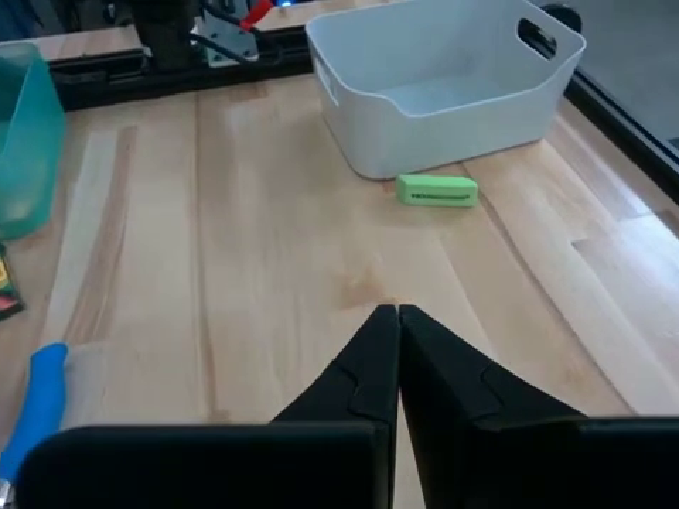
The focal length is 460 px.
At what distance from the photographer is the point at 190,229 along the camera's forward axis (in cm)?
34.5

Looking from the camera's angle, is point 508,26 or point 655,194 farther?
point 508,26

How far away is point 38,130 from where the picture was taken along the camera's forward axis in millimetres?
375

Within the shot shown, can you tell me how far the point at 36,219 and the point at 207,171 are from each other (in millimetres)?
129

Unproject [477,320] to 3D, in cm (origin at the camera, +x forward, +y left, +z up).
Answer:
(28.0, -8.5, -4.0)

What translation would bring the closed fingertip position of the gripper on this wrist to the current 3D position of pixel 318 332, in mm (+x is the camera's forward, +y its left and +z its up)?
(173, 28, -30)

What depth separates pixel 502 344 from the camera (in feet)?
0.880

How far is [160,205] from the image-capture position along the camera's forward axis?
36.5 cm

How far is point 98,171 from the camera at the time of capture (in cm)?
39.8

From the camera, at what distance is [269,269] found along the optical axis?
31.6cm

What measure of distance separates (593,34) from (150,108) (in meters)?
2.527

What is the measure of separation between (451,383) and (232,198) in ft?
1.050

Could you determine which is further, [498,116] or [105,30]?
[105,30]

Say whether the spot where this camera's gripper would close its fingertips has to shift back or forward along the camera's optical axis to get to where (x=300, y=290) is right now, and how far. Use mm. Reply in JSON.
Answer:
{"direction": "forward", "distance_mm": 195}

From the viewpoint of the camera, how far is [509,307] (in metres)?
0.284

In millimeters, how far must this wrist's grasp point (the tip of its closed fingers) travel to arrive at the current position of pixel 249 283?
214

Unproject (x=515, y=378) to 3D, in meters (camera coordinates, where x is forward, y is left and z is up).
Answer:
(0.069, -0.027, -0.019)

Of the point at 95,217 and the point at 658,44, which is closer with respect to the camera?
the point at 95,217

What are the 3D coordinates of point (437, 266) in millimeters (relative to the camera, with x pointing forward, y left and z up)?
(310, -67, -8)

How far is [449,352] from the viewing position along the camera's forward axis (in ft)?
0.259

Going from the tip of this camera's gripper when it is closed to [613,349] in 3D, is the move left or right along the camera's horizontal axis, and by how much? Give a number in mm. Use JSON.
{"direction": "right", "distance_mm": 144}

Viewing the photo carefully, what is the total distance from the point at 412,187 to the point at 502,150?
107 millimetres

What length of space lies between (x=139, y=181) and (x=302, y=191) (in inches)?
5.38

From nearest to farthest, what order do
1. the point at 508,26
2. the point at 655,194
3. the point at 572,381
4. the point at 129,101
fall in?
1. the point at 572,381
2. the point at 655,194
3. the point at 508,26
4. the point at 129,101

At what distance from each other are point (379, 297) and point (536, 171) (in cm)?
17.9

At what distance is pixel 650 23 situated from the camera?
2326 mm

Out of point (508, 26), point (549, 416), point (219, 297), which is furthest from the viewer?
point (508, 26)
